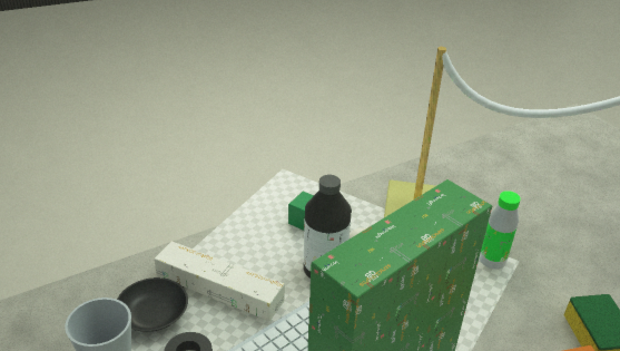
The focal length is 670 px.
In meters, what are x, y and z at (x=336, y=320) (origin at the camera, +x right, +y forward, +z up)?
(0.024, 0.600, -0.130)

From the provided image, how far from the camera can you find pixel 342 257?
59.8cm

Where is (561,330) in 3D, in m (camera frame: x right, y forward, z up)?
(0.358, 0.942, -0.220)

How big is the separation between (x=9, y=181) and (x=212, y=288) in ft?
5.423

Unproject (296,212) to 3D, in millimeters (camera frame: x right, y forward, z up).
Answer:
(-21, 1084, -60)

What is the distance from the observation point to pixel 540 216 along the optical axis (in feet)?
3.762

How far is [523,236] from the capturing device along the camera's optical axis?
1103 millimetres

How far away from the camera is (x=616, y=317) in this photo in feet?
3.002

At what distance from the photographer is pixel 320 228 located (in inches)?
37.11

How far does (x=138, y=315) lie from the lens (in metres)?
0.936

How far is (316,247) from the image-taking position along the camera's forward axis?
3.169ft

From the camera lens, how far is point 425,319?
2.255ft

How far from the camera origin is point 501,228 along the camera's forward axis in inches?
39.02
